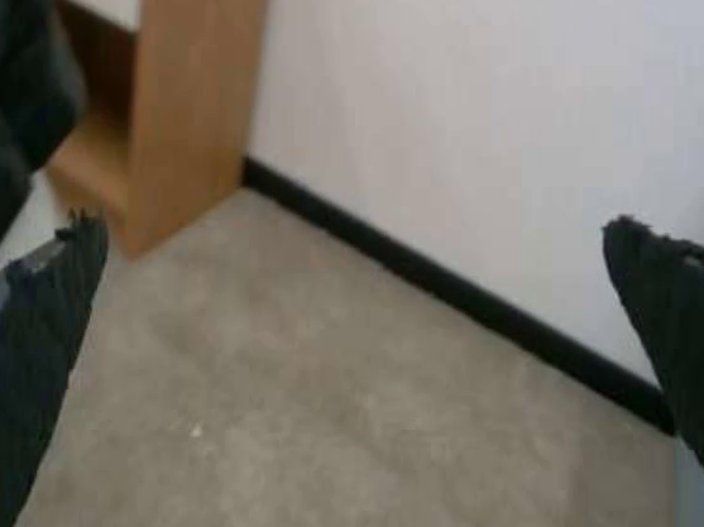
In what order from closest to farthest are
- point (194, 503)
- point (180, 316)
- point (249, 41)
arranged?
point (194, 503), point (180, 316), point (249, 41)

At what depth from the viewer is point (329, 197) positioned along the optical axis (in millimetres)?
1150

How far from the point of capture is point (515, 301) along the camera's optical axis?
105.5 cm

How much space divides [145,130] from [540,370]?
2.266 feet

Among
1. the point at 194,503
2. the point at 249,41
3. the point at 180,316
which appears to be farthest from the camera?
the point at 249,41

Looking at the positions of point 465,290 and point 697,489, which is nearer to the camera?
point 697,489

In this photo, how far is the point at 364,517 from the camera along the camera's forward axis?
28.90 inches

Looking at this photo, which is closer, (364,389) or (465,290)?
(364,389)

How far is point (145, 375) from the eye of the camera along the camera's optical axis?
2.604 ft

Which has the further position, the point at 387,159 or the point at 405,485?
the point at 387,159

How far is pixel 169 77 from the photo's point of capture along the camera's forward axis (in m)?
0.90

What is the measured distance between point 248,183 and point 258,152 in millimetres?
52

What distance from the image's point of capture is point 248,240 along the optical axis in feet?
3.54

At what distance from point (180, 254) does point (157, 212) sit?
64 mm

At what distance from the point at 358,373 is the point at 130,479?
35.4cm

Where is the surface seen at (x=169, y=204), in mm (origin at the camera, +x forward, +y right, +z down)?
(995, -302, -74)

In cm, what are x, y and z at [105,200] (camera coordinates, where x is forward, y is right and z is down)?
(93.2, -38.6, -7.4)

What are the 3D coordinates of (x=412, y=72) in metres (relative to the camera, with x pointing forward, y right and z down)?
(1.022, 0.099, -0.239)

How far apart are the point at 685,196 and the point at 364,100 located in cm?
50.4

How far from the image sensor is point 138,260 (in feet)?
3.12

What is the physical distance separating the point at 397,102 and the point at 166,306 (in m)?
0.46

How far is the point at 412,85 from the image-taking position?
102.9 cm

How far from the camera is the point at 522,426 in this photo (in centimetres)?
92.9
